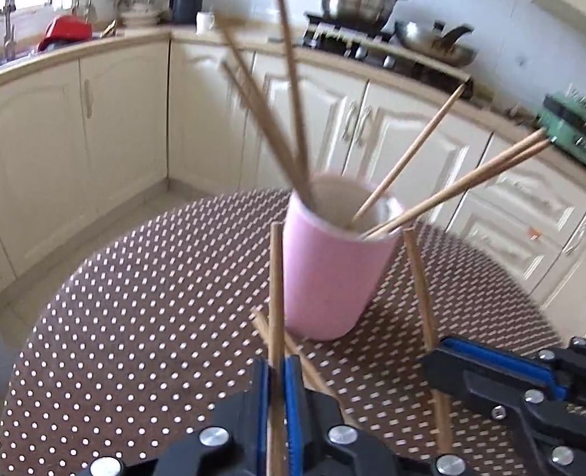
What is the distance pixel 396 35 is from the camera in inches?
42.29

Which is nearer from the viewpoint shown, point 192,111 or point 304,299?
point 304,299

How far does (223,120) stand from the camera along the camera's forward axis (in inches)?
51.78

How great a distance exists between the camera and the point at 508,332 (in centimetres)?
32.2

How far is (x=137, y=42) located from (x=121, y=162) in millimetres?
494

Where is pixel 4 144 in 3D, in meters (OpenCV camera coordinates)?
(-0.840, -0.314, 0.746)

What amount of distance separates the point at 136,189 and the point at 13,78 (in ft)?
2.630

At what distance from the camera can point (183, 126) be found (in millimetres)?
1410

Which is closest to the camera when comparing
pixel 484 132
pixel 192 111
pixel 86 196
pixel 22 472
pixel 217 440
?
pixel 217 440

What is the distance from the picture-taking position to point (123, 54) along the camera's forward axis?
1.026 m

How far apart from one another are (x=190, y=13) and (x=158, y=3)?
0.313m

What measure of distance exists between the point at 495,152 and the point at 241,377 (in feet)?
3.280

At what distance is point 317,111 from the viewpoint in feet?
3.690

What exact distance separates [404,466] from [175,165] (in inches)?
64.71

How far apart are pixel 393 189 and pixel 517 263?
0.511 m

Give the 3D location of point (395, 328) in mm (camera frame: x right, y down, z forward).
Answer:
(93, 80, 298)

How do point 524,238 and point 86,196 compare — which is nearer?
point 524,238

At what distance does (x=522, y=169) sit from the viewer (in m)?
0.882

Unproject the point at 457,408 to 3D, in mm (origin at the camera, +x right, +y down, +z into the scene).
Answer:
(140, 137, 243)

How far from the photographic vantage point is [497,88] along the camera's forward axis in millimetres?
1229

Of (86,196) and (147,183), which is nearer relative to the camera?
(86,196)

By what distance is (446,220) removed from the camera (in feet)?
3.594

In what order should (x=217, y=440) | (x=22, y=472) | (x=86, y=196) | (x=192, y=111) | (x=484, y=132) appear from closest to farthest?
(x=217, y=440)
(x=22, y=472)
(x=484, y=132)
(x=86, y=196)
(x=192, y=111)
